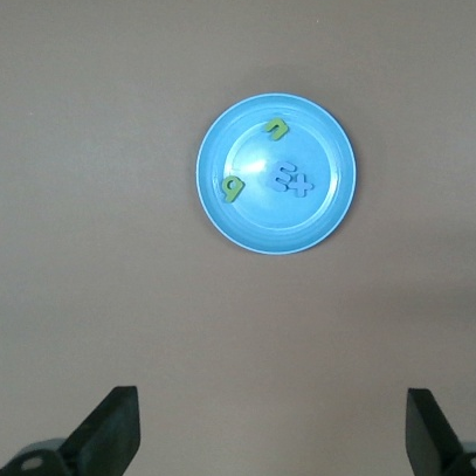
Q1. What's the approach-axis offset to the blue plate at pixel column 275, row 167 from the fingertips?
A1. ~42.9 centimetres

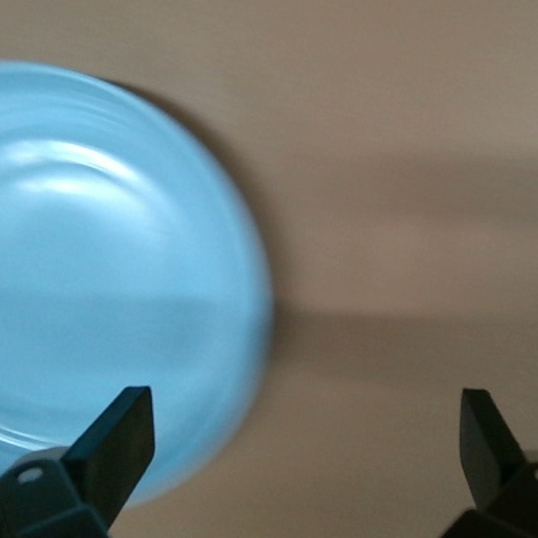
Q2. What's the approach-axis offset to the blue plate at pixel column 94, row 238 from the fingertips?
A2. ~7.5 centimetres

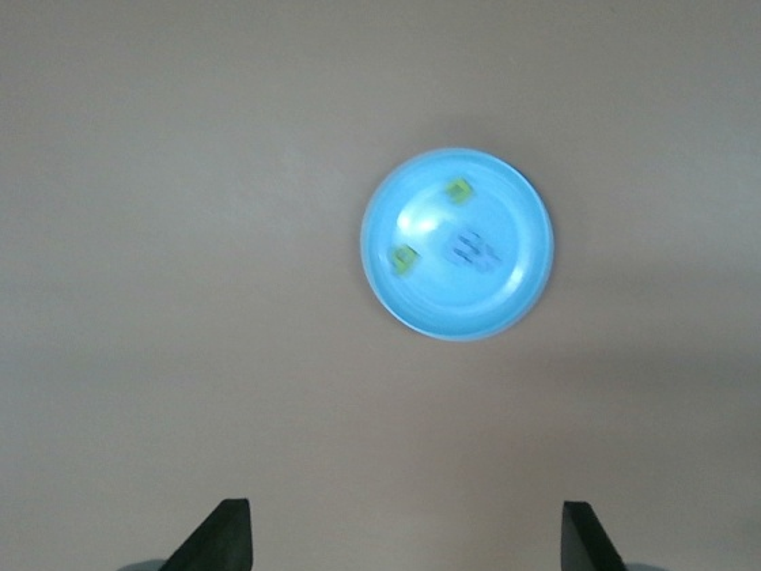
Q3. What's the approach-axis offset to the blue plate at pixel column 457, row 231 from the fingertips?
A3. ~42.2 centimetres

